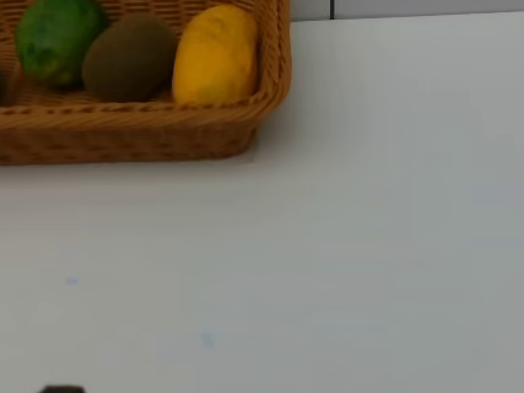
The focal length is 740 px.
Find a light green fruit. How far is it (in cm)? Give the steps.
Pixel: (59, 33)
Edges: (22, 18), (87, 49)
Size in pixels = √((87 - 22)² + (49 - 18)²) = 72 px
Actual size ≈ 5.3 cm
Depth = focal length · actual size / size in pixels = 740 · 5.3 / 72 = 54.5 cm
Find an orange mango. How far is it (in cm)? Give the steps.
Pixel: (216, 53)
Edges: (176, 55), (258, 55)
Size in pixels = 258 - 176 = 82 px
Actual size ≈ 5.9 cm
Depth = focal length · actual size / size in pixels = 740 · 5.9 / 82 = 53.2 cm
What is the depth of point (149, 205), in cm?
50.6
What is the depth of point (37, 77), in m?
0.555
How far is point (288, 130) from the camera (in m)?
0.558
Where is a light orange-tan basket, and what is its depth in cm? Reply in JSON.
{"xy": [93, 135], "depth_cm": 49.8}
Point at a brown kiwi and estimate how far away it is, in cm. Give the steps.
Pixel: (130, 55)
Edges: (85, 58), (173, 58)
Size in pixels = 173 - 85 = 88 px
Actual size ≈ 6.3 cm
Depth = focal length · actual size / size in pixels = 740 · 6.3 / 88 = 53.0 cm
